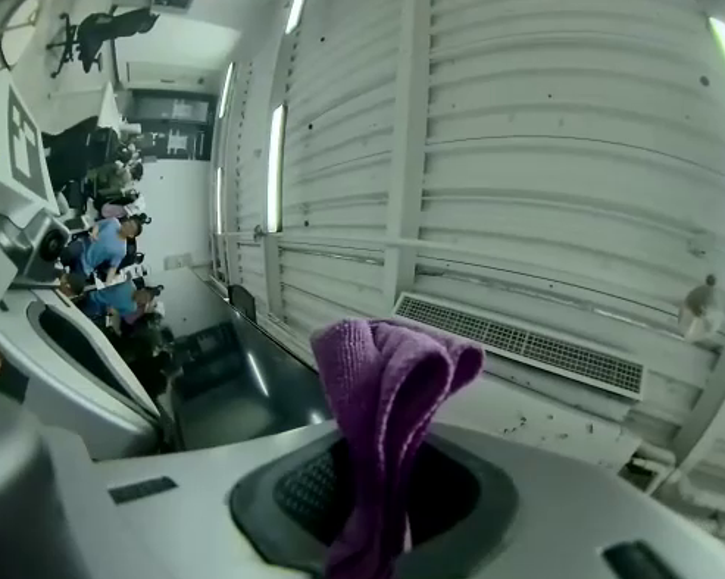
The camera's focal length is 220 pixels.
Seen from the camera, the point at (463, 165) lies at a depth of 1.133 m.
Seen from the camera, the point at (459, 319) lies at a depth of 1.033 m.
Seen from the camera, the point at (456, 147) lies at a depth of 1.137 m.
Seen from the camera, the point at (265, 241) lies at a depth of 2.658 m.
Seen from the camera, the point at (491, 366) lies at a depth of 0.900 m.
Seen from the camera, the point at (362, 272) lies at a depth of 1.831 m.
